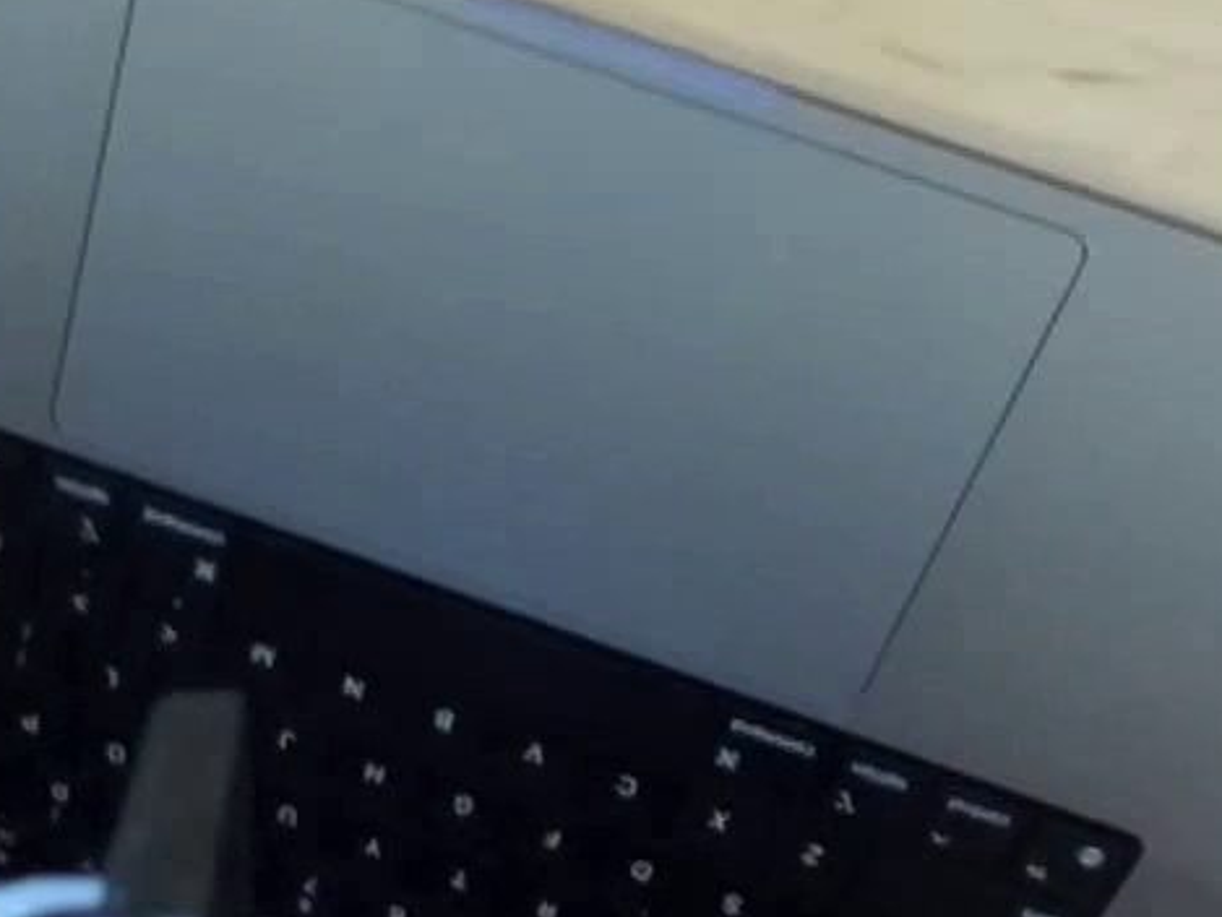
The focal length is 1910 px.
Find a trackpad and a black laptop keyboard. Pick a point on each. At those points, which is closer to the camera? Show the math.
Trackpad: pixel (548, 334), depth ≈ 33.2 cm
Black laptop keyboard: pixel (618, 876), depth ≈ 38.9 cm
Depths: 33.2 < 38.9
Answer: trackpad
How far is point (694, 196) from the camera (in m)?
0.314
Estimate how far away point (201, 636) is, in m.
0.381
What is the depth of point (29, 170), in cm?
33.7
